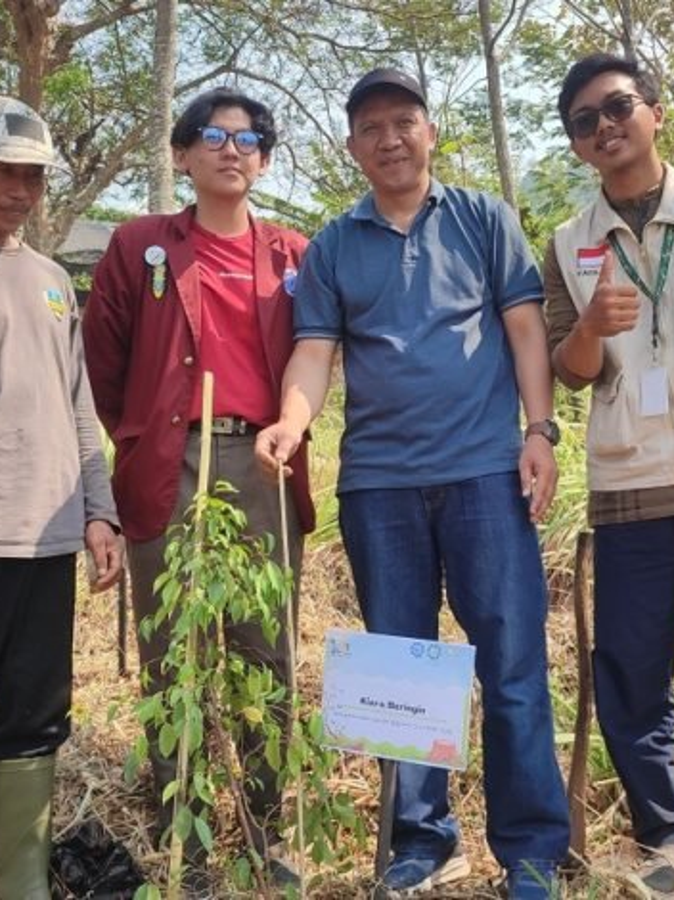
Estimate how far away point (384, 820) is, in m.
2.691
